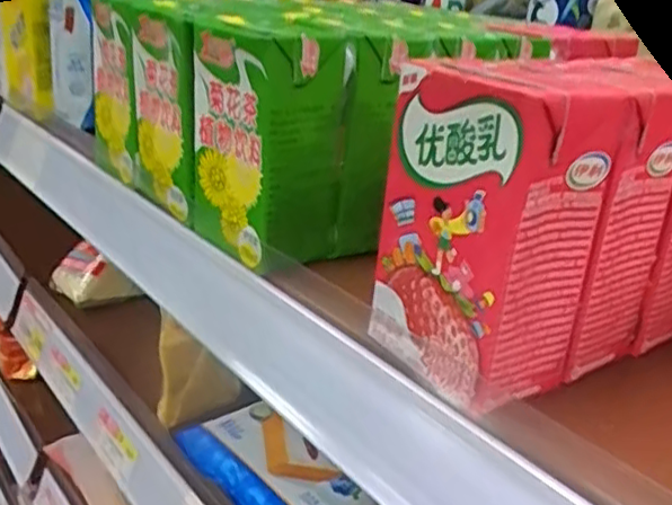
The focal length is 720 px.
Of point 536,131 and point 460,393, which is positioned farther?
point 460,393

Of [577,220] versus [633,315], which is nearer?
[577,220]

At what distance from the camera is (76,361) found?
572mm

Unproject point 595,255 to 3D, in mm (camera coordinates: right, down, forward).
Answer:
(87, 1, 243)

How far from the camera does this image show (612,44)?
0.415 meters

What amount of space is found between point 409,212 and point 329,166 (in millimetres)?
83

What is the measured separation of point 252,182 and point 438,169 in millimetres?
105

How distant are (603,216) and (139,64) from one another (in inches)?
9.71

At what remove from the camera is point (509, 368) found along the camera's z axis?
237 millimetres

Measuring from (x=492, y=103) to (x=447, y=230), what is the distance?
0.150 ft

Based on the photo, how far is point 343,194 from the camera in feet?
1.112

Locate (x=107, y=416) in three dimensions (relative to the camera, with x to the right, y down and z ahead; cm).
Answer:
(-16.5, 11.8, 52.0)

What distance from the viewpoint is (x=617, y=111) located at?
0.217 m

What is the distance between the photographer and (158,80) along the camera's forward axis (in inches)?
14.30

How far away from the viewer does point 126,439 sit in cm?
49.6

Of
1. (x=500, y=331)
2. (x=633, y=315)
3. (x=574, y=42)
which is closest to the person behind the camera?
(x=500, y=331)

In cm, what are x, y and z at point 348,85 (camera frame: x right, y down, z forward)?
(0.6, -7.3, 31.5)

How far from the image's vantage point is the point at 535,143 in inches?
8.09

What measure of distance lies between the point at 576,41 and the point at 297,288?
0.706 ft

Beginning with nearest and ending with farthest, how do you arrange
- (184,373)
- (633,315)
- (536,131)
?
(536,131), (633,315), (184,373)

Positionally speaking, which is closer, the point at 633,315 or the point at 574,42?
the point at 633,315

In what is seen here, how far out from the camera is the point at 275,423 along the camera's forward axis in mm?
459

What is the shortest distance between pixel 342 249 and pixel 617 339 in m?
0.136
